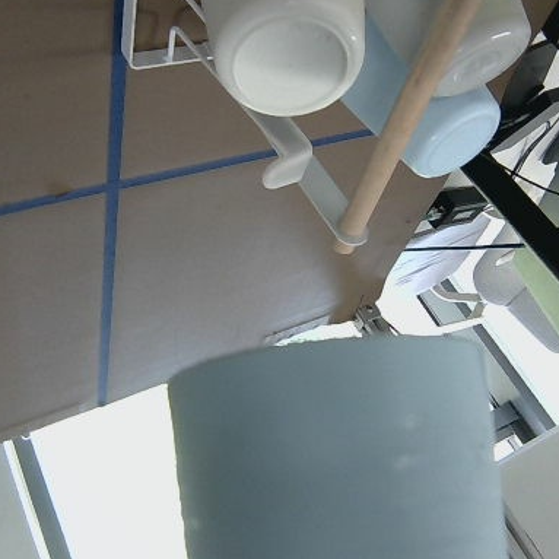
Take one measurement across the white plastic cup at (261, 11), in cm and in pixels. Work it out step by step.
Real span ≈ 5.9 cm
Opposite edges: (205, 14), (363, 7)
Span in the image = sqrt((363 - 205)^2 + (14 - 7)^2) = 158 px
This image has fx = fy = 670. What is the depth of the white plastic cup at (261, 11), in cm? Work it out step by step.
Distance = focal length * real span / span in the image = 670 * 5.9 / 158 = 25.0 cm
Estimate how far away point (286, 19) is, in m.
0.24
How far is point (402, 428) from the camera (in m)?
0.10
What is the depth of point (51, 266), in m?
0.55
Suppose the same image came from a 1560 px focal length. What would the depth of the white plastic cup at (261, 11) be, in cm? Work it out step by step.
Distance = focal length * real span / span in the image = 1560 * 5.9 / 158 = 58.3 cm
